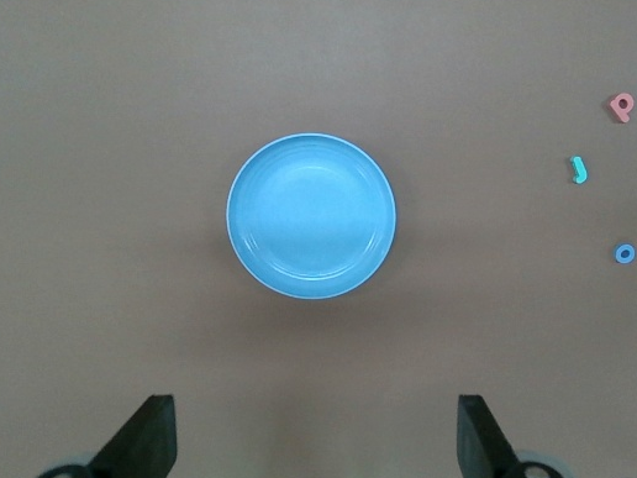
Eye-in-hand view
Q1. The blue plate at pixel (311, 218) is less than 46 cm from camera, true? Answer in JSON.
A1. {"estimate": false}

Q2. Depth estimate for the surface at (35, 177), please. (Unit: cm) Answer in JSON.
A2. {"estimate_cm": 58.5}

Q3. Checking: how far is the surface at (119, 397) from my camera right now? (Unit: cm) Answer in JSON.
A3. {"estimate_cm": 64.7}

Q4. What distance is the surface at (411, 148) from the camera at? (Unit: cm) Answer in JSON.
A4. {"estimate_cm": 56.2}

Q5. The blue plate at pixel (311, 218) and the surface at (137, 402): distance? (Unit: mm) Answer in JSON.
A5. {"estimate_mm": 338}

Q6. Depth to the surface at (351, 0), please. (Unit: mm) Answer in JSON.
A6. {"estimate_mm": 526}

